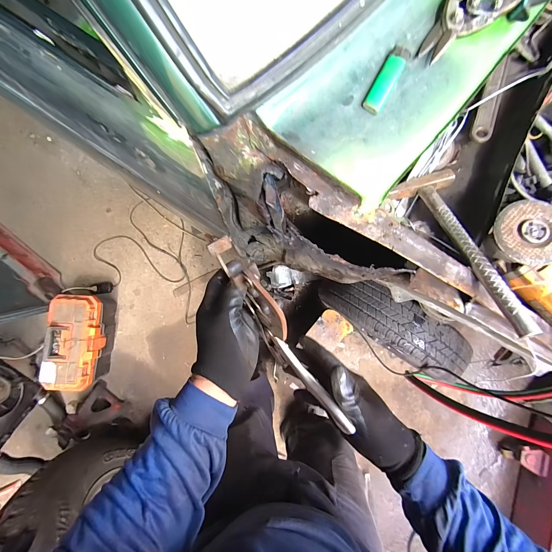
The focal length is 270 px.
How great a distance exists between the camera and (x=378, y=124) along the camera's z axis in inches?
13.00

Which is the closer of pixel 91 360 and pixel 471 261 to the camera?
pixel 471 261

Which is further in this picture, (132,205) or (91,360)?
(132,205)

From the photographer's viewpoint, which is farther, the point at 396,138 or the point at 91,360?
the point at 91,360

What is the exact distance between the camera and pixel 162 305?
52.99 inches

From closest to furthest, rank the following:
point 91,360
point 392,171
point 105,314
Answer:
point 392,171 < point 91,360 < point 105,314

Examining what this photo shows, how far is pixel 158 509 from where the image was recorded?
0.882 ft

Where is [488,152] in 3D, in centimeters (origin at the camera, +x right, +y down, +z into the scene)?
(34.4, -20.0, 43.2)

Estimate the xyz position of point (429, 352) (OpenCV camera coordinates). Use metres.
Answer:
(0.424, 0.213, 0.739)

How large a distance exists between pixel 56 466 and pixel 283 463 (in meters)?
0.826

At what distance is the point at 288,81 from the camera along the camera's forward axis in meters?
0.311

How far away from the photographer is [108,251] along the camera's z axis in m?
1.378

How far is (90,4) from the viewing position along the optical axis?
249mm

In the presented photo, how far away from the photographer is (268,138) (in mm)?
346

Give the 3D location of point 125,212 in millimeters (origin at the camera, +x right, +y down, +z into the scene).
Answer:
(-788, -331, 1397)

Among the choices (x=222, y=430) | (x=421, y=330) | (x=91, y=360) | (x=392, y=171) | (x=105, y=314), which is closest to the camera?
(x=222, y=430)

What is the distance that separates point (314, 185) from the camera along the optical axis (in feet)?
1.183

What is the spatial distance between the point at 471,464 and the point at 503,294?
5.106 feet

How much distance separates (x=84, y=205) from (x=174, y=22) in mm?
1483

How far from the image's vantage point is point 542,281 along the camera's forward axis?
34.5 centimetres

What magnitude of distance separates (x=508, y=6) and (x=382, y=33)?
0.153 meters

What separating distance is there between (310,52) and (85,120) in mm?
347

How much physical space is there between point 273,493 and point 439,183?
0.625m
